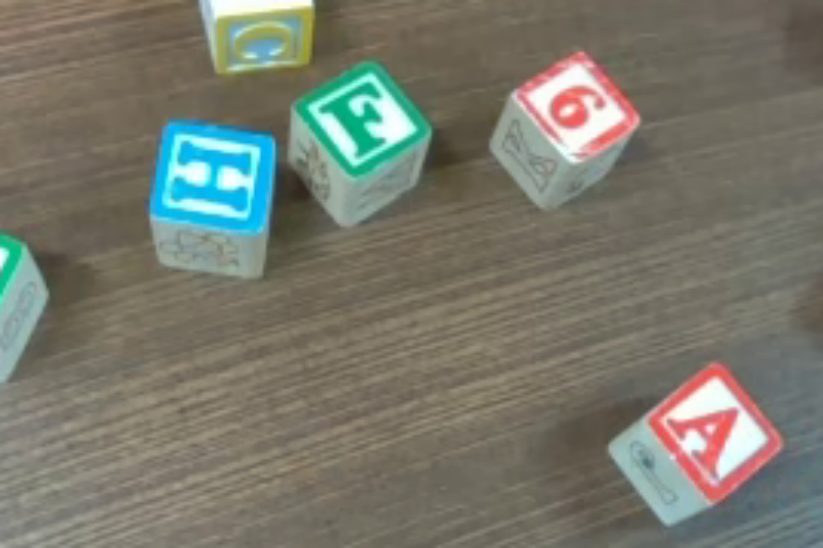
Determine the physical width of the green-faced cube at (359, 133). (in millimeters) approximately 38mm
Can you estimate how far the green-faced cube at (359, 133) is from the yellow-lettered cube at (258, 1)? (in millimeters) approximately 52mm
